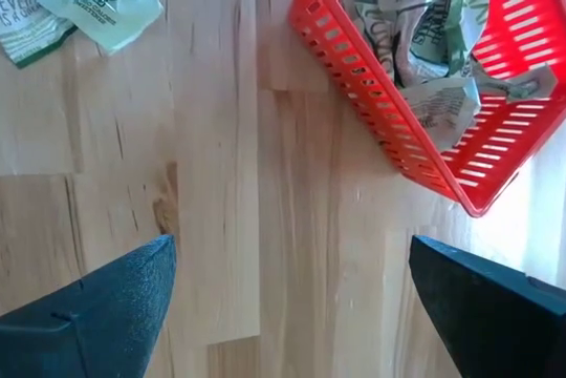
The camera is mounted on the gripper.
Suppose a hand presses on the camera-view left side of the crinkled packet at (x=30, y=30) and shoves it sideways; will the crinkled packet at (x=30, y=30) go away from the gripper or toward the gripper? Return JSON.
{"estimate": "toward the gripper"}
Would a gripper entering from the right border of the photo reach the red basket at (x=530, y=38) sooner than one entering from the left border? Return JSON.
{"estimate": "yes"}
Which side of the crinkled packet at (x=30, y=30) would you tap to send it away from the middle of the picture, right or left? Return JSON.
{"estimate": "right"}
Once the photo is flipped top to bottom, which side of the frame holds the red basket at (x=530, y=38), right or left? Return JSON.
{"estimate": "right"}
